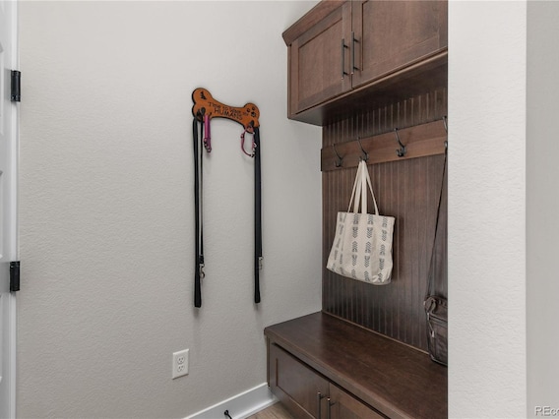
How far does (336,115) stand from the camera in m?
1.75

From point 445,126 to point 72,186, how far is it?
5.09 ft

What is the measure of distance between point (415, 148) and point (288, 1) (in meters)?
1.16

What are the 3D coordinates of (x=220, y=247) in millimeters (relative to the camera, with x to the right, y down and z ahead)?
(-297, 193, 1548)

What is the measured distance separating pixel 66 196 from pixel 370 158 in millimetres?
1405

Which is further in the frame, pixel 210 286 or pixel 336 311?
pixel 336 311

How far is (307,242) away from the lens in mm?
1901

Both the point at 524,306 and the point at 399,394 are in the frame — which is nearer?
the point at 524,306

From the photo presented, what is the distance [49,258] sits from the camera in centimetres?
115

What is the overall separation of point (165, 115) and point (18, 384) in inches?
45.9

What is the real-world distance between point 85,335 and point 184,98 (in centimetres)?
110

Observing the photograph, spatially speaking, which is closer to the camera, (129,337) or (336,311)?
(129,337)

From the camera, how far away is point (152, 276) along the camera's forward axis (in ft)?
4.46

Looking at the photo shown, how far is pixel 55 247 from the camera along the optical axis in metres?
1.16

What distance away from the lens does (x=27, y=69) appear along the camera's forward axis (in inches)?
43.4

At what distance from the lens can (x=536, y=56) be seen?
65 centimetres

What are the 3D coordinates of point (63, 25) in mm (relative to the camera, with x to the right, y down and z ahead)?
(-822, -703, 1166)

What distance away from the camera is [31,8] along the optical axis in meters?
1.10

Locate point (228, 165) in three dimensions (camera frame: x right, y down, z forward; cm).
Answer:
(-26, -23, 157)

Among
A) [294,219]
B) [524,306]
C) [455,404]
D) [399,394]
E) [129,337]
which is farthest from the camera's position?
[294,219]

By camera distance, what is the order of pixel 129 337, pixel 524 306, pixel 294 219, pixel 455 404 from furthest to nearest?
1. pixel 294 219
2. pixel 129 337
3. pixel 455 404
4. pixel 524 306

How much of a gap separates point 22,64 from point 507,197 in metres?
1.55

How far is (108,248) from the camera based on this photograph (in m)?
1.26
